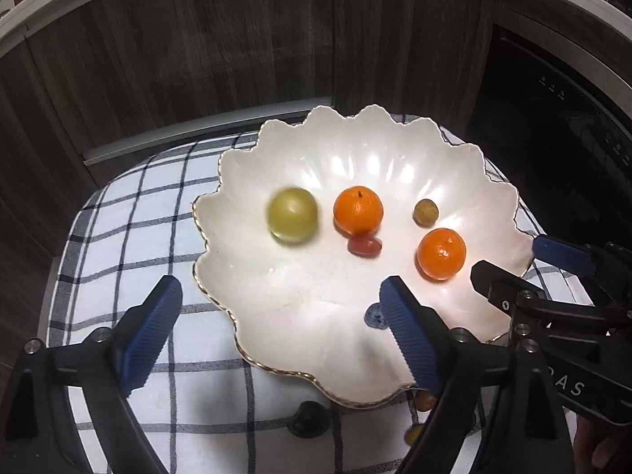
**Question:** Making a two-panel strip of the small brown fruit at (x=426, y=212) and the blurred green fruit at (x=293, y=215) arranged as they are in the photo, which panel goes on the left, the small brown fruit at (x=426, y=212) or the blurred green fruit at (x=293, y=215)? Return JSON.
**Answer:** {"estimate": "the blurred green fruit"}

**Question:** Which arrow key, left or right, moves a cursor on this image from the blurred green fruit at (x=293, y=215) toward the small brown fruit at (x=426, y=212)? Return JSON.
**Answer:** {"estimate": "right"}

